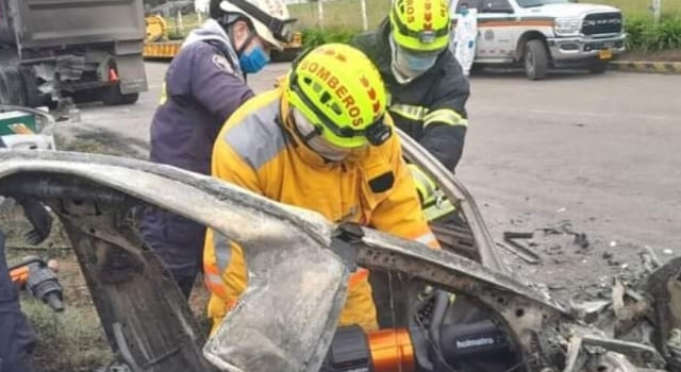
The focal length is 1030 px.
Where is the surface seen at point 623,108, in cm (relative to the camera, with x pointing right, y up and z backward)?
(372, 102, -1355)

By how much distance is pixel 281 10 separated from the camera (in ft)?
13.9

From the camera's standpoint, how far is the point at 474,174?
9602 mm

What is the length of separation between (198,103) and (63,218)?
118 cm

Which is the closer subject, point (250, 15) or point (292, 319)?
point (292, 319)

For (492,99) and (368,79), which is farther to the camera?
(492,99)

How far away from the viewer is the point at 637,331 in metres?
3.11

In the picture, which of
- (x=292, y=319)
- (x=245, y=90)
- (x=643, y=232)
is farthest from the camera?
(x=643, y=232)

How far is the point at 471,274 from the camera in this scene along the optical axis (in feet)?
8.82

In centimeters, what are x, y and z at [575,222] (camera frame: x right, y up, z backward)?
(171, -27, -751)

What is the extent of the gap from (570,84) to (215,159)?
14.7 m

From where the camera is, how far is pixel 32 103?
47.9ft

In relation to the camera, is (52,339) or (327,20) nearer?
(52,339)

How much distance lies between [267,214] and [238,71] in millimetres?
1686

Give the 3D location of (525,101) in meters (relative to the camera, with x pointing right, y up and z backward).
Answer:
(2.73, 1.25, -15.23)

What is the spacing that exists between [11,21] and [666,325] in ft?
41.4

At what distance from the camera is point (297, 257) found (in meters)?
2.37

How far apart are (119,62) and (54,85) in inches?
41.8

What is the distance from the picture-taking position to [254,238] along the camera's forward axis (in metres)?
2.38

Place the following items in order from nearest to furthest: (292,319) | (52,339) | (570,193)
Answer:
1. (292,319)
2. (52,339)
3. (570,193)

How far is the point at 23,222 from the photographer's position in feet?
22.2

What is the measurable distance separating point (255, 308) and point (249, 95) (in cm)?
175

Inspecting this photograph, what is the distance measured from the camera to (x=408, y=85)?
4613 millimetres
